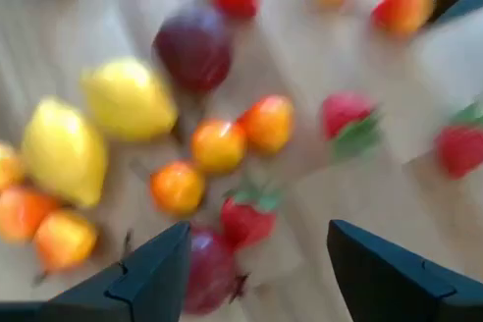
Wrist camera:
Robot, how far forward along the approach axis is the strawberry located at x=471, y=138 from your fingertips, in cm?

8.4 centimetres

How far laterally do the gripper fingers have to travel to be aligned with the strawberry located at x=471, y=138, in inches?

5.0 inches right

